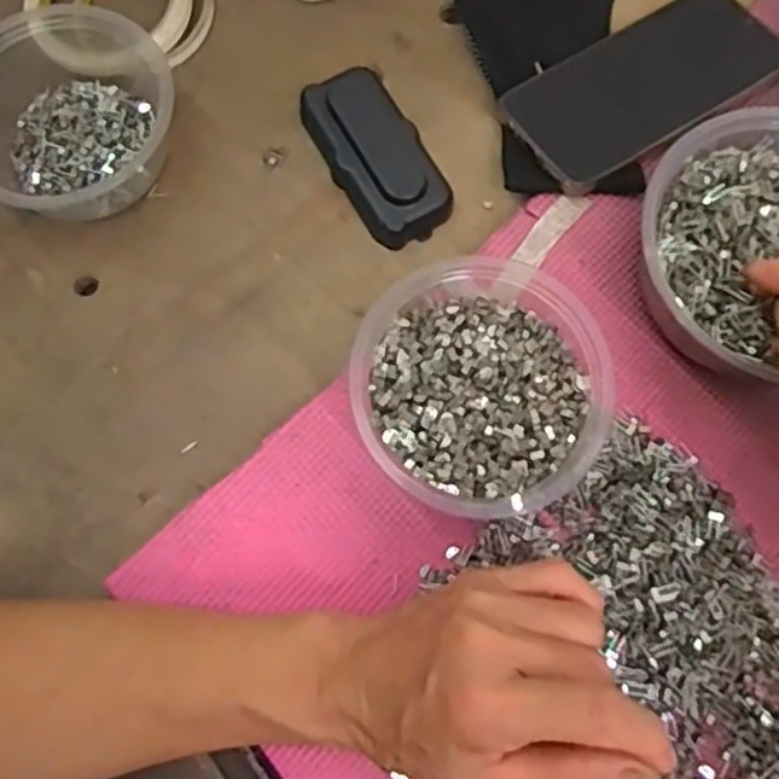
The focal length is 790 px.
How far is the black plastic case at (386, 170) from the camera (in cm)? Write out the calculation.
Edge pixels: (330, 78), (424, 240)
Physical span ~ 10.7 cm
Apparent span = sqrt((424 - 330)**2 + (240 - 78)**2) = 187 px
Depth = focal length * physical span / apparent span = 790 * 10.7 / 187 = 45.2 cm
